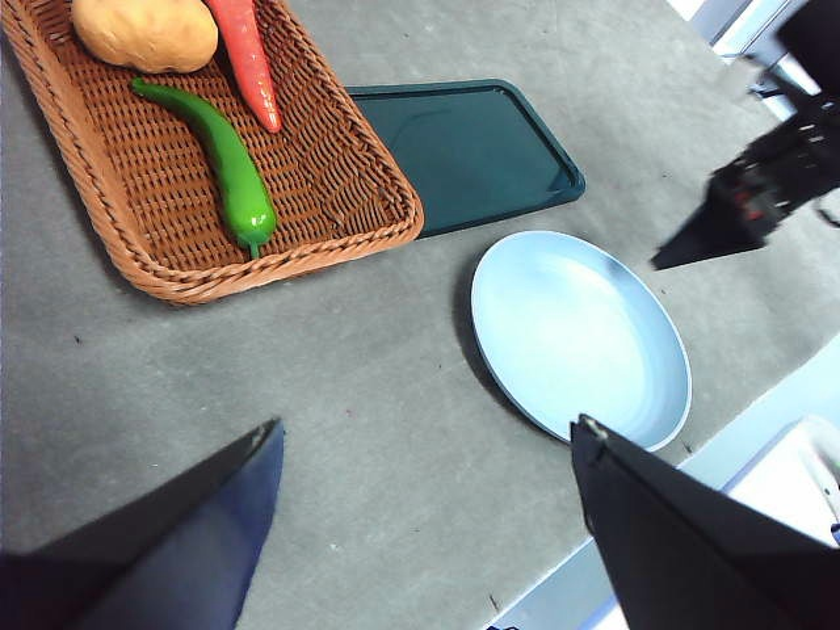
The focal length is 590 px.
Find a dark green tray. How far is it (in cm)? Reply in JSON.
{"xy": [458, 151], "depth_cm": 55.1}
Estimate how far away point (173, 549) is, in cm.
8.6
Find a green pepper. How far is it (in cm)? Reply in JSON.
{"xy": [223, 156], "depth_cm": 39.2}
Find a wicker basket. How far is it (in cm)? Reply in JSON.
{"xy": [131, 256], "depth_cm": 30.2}
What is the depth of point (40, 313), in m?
0.33
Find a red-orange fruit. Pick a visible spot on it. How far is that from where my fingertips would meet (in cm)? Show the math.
Where the fingertips would meet: pixel (429, 436), depth ~ 13.3 cm
Red-orange fruit: pixel (251, 59), depth ~ 44.0 cm
Forward = object depth - fingertip depth = 44.0 - 13.3 = 30.7 cm
Right of the fingertips ~ -13.1 cm
Down from the fingertips ~ -21.5 cm
Total distance = sqrt(forward**2 + right**2 + down**2) = sqrt(30.7**2 + (-13.1)**2 + (-21.5)**2) = 39.7 cm
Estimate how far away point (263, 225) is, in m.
0.37
